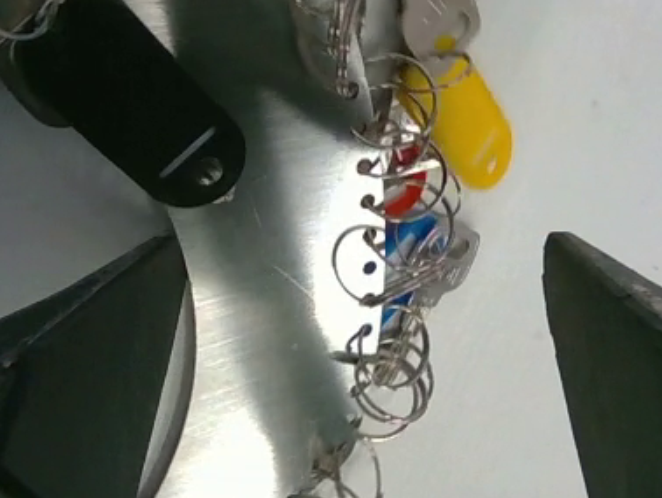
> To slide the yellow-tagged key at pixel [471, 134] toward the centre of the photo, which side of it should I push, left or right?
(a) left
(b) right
b
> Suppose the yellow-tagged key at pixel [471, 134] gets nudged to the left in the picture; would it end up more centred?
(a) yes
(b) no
a
